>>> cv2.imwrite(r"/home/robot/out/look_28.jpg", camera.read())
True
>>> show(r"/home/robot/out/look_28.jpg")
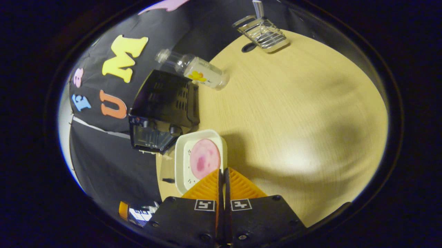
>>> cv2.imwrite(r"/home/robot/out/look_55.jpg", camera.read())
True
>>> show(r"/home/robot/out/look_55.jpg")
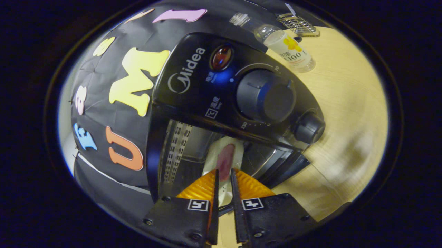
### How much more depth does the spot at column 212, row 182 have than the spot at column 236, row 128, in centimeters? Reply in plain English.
About 2.4 cm further away.

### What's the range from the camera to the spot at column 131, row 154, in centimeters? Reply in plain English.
Around 51.0 cm.

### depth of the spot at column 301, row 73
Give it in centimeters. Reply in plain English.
It's roughly 16.7 cm from the lens.

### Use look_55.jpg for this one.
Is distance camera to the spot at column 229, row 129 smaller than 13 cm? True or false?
True.

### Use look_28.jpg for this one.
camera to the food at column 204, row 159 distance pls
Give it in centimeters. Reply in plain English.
Approximately 17.1 cm.

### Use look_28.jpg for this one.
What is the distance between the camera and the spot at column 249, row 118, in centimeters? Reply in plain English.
Roughly 18.9 cm.

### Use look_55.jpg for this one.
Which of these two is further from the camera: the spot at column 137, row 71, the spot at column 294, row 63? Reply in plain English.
The spot at column 137, row 71 sits farther back.

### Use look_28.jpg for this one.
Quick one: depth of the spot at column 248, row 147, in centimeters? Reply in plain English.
It's 17.6 cm away.

